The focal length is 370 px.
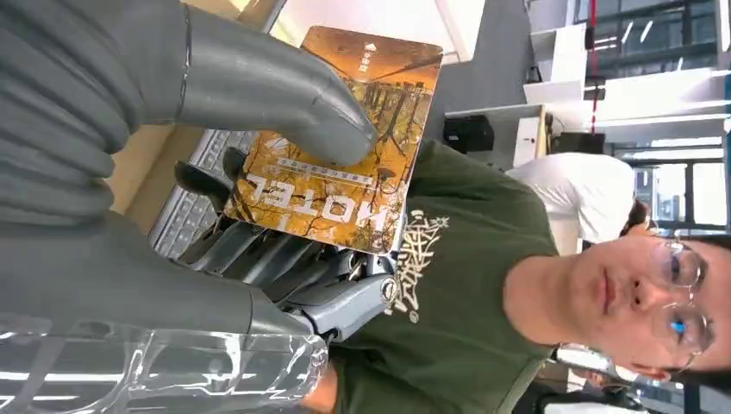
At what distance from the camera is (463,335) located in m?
0.552
